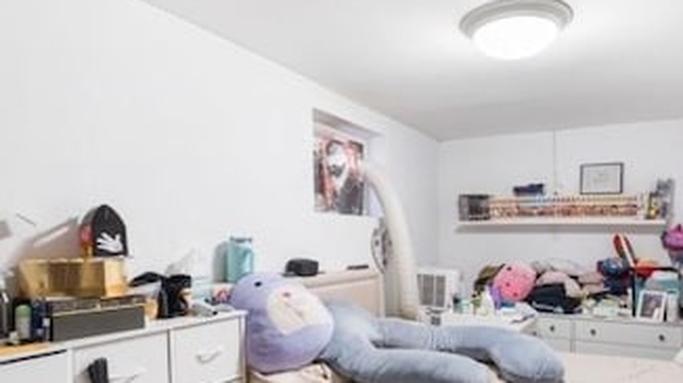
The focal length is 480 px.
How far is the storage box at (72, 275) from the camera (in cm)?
151.8
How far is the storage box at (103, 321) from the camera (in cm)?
143.5
